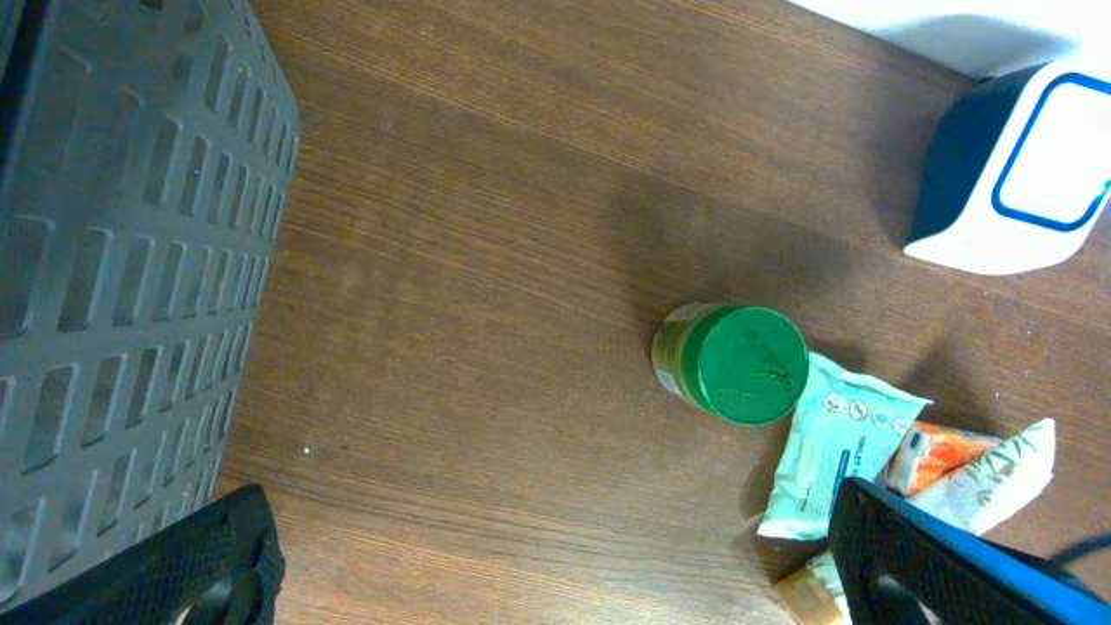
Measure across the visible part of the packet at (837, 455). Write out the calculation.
True span ≈ 12.4 cm
Endpoints: (802, 539), (870, 377)
Span in pixels = √((870 − 802)² + (539 − 377)²) = 176 px
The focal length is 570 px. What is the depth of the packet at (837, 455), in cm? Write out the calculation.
Depth = focal length × true span / span in pixels = 570 × 12.4 / 176 = 40.2 cm
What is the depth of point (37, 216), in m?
0.122
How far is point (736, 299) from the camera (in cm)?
39.6
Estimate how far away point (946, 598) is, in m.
0.066
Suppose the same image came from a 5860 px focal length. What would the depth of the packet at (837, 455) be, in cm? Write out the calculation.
Depth = focal length × true span / span in pixels = 5860 × 12.4 / 176 = 412.9 cm
